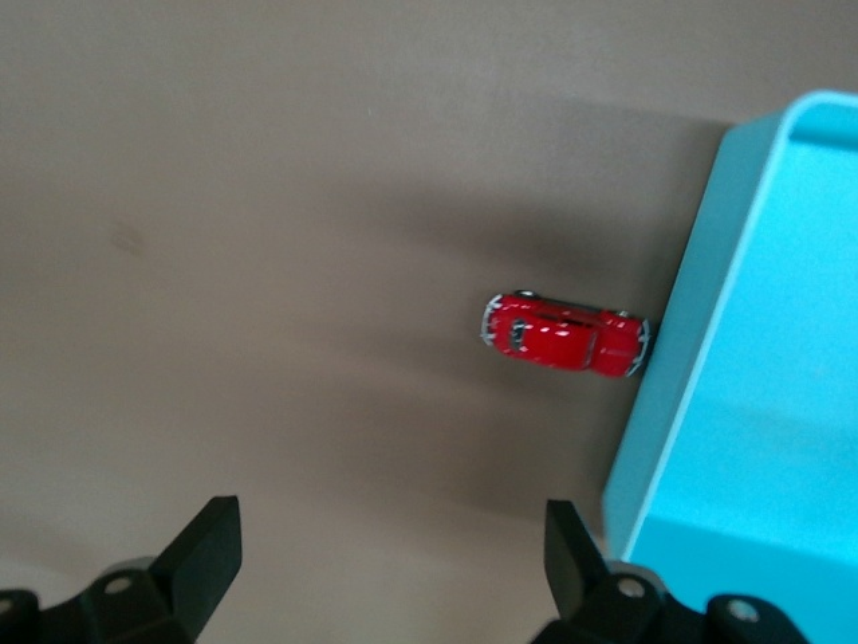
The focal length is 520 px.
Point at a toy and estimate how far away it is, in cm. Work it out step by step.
Pixel: (546, 332)
Opposite edges: (483, 316), (647, 352)
Apparent size = sqrt((647 - 483)^2 + (352 - 316)^2) = 168 px
Physical size ≈ 11.7 cm
Distance = focal length * physical size / apparent size = 520 * 11.7 / 168 = 36.2 cm
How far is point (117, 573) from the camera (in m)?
0.109
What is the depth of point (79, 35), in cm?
35.9
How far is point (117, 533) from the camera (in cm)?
51.6
